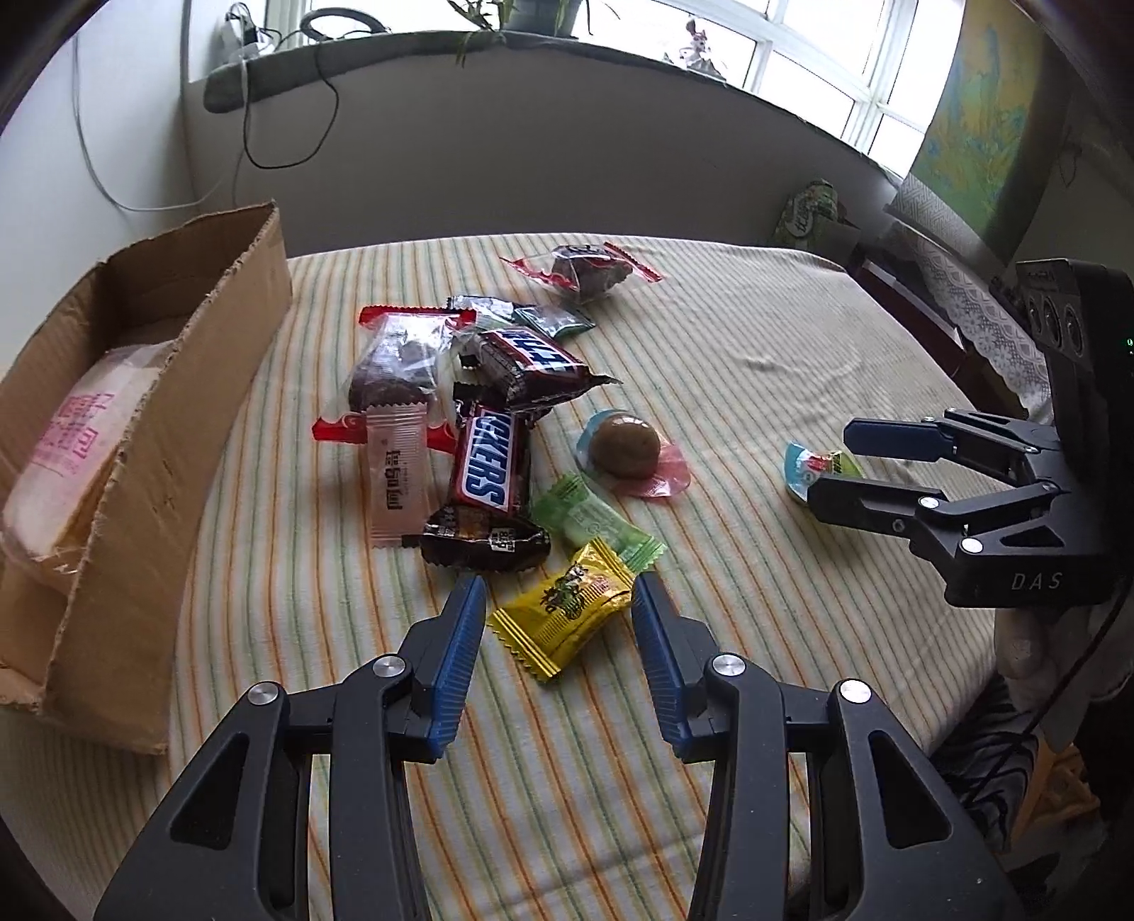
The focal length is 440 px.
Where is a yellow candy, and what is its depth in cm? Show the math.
Pixel: (564, 613)
Opposite edges: (544, 580), (592, 636)
Apparent span = sqrt((592 - 544)**2 + (636 - 580)**2) = 74 px
True span ~ 2.2 cm
Depth = focal length * true span / apparent span = 440 * 2.2 / 74 = 13.1 cm
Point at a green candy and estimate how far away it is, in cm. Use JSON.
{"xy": [596, 521], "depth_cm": 15.4}
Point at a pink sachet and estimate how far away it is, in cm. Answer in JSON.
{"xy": [397, 482], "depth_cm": 13.9}
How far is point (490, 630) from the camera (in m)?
0.127
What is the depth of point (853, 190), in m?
0.719
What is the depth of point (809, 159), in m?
0.640
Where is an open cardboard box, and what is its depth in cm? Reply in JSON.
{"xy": [213, 355], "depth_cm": 12.5}
